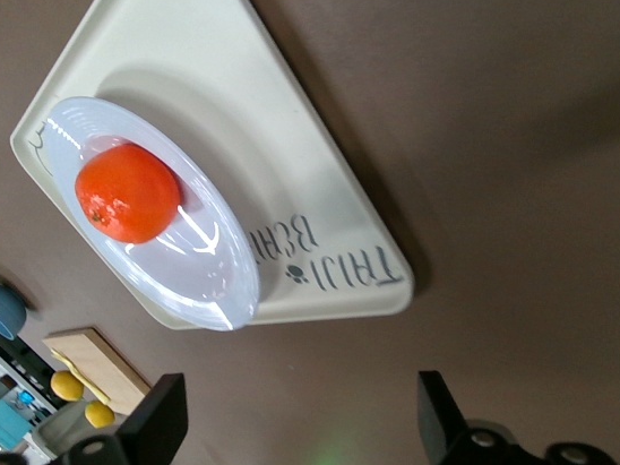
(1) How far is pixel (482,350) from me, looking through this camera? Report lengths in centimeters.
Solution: 29.4 centimeters
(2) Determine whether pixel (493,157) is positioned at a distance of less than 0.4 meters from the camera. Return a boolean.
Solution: true
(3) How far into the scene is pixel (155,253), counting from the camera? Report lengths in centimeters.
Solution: 45.1 centimeters
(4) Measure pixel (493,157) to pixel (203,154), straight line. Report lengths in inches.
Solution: 8.0 inches
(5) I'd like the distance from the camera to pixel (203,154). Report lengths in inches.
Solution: 12.7 inches
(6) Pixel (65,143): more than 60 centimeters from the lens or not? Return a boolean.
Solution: false
